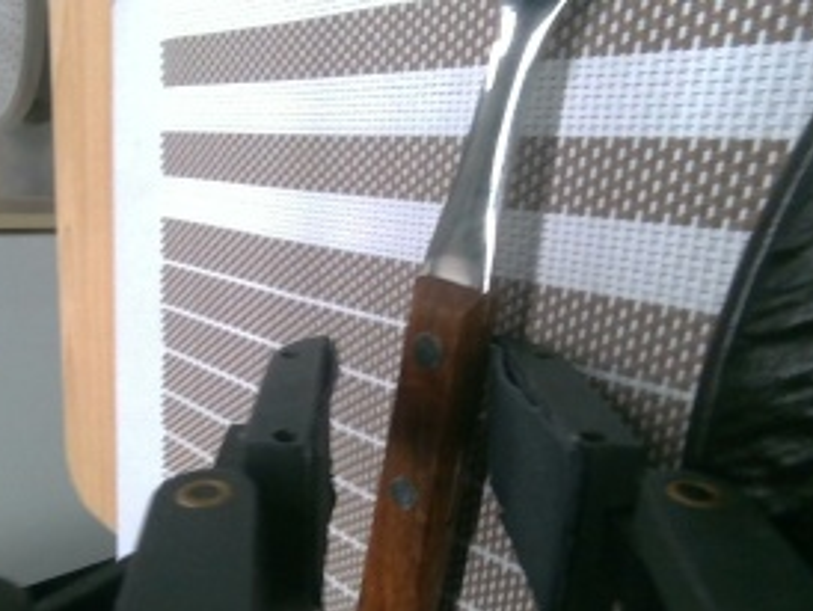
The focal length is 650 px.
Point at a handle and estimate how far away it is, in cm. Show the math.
Pixel: (449, 318)
Opposite edges: (377, 491), (456, 505)
Size in the image = sqrt((456 - 377)**2 + (505 - 491)**2) = 80 px
Physical size ~ 1.2 cm
Depth = focal length * physical size / size in the image = 650 * 1.2 / 80 = 9.8 cm
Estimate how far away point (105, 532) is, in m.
1.257
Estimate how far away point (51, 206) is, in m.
1.187
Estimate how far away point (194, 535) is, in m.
0.064
